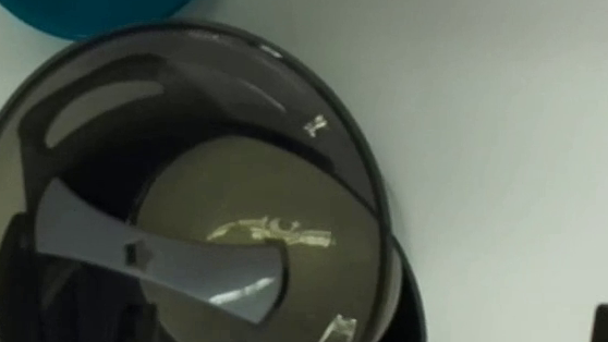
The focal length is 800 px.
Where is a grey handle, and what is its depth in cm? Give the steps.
Position in the image: (157, 255)
Edge pixels: (36, 214), (281, 291)
Span in the image = sqrt((281 - 36)^2 + (291 - 214)^2) = 257 px
Physical span ≈ 6.4 cm
Depth = focal length * physical span / span in the image = 800 * 6.4 / 257 = 19.9 cm
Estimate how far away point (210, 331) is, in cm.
19.4
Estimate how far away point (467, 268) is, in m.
0.27
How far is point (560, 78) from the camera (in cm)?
24.5
